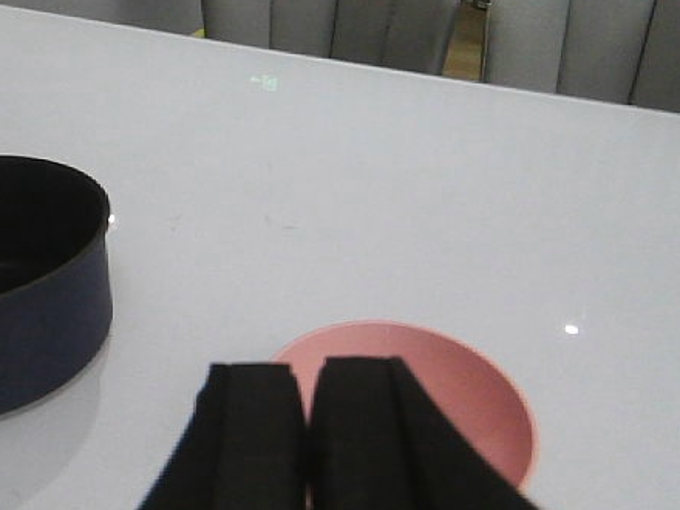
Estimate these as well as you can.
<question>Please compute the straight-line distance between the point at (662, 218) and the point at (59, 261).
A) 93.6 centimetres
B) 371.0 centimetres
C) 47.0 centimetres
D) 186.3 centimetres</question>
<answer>C</answer>
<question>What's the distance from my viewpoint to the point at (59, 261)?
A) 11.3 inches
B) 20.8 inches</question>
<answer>B</answer>
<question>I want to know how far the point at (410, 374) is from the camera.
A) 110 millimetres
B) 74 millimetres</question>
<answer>A</answer>
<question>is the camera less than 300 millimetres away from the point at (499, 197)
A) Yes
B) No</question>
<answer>B</answer>
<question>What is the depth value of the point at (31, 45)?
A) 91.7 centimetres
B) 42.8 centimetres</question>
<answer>A</answer>
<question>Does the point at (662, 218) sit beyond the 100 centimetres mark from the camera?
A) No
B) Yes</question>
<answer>A</answer>
